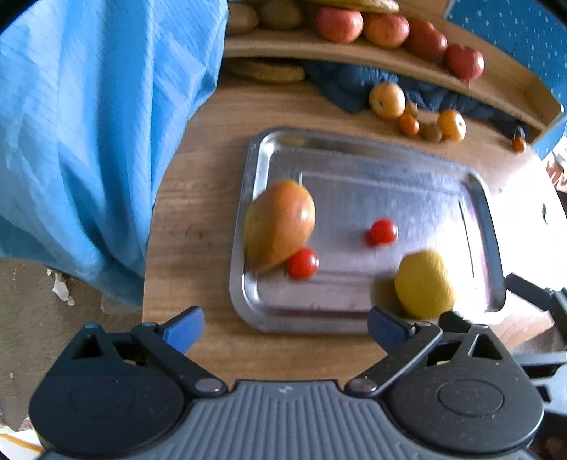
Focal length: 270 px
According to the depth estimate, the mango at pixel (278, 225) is 7.3in from the camera.
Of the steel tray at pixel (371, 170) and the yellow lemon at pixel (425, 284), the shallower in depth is the yellow lemon.
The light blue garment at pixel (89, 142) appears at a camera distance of 6.2in.
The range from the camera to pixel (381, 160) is 10.9in.
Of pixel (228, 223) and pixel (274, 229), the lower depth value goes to pixel (274, 229).
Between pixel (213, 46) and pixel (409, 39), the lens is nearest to pixel (213, 46).
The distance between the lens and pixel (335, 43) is 10.4in.
